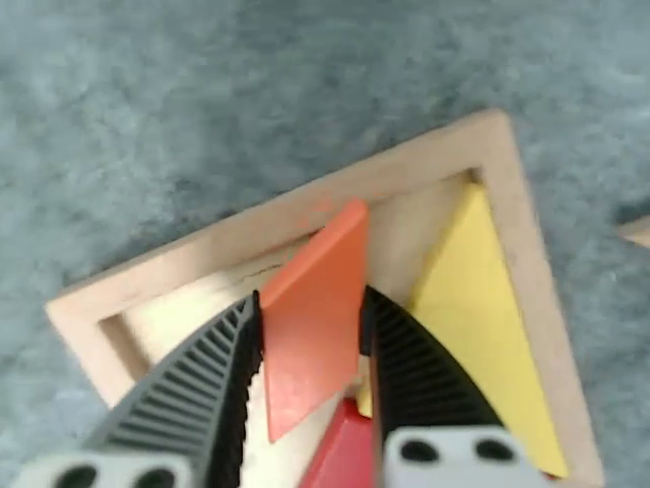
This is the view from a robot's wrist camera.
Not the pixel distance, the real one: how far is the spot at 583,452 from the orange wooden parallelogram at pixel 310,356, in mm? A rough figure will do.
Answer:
88 millimetres
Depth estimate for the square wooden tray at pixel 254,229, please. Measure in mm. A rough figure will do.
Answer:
113 millimetres
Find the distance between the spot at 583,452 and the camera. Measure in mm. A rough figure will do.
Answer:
136 millimetres
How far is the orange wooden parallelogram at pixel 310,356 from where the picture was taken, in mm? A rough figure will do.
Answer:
120 millimetres
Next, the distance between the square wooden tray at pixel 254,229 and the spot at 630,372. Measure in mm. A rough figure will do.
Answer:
118 millimetres
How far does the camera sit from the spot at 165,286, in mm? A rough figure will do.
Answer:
115 millimetres
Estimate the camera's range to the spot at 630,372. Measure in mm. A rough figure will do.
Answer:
136 millimetres
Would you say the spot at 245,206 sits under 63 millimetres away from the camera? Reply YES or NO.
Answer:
NO
